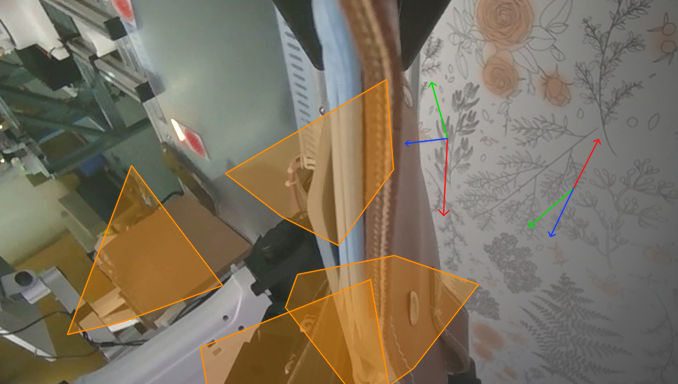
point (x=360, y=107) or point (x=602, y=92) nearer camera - point (x=360, y=107)
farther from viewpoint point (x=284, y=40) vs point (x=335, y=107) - point (x=284, y=40)
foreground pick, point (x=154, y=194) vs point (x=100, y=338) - point (x=100, y=338)
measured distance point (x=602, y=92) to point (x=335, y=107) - 252 mm
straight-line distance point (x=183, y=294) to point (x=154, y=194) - 4267 mm
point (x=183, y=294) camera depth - 864 mm
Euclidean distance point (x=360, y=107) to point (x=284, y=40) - 413 mm
